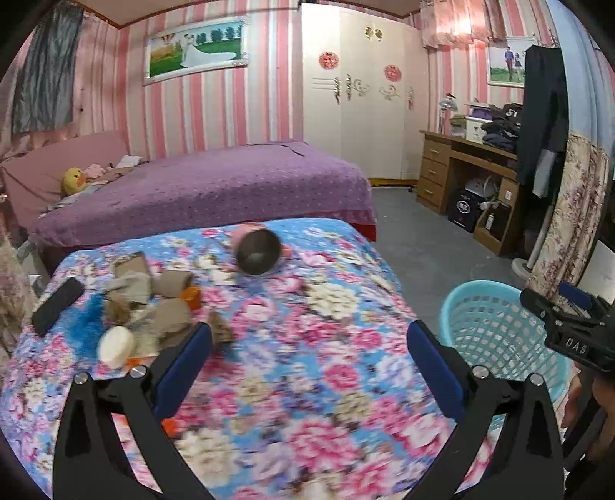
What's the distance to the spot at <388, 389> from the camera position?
0.20m
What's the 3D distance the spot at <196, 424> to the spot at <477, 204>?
2.10m
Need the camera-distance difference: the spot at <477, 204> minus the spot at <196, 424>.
1.37m
